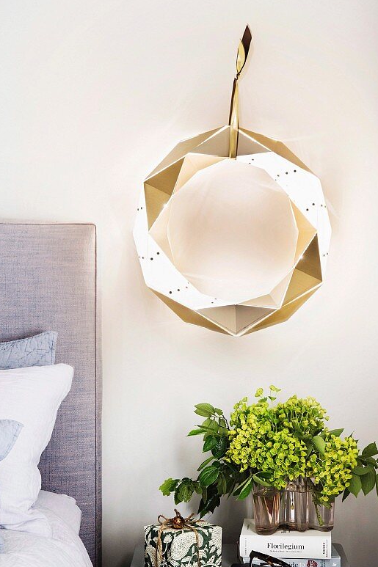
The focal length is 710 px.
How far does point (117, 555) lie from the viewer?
86.7 inches

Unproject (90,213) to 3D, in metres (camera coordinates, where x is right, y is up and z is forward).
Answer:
(-0.31, 0.22, 2.20)

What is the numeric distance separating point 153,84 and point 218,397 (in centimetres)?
99

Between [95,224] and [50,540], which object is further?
[95,224]

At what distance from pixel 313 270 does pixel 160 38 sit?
2.82 feet

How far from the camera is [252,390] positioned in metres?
2.19

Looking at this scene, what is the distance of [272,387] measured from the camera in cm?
200

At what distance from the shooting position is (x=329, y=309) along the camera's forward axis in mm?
2180

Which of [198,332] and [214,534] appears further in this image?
[198,332]

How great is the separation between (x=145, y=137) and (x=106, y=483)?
108cm

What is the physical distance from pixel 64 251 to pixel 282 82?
2.75 feet

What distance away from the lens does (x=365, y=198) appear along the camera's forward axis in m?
2.17

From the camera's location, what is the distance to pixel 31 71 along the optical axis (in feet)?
7.24

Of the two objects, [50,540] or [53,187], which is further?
[53,187]

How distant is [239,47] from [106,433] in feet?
4.04

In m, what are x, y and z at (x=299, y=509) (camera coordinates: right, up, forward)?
(0.30, -0.62, 1.95)

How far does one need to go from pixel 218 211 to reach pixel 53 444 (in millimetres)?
851

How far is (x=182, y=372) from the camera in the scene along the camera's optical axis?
2.19 metres

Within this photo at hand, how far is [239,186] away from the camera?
2.13 m

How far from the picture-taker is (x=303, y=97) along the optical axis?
2.17 meters

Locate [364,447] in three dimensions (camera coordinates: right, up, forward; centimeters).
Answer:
(54, -50, 217)
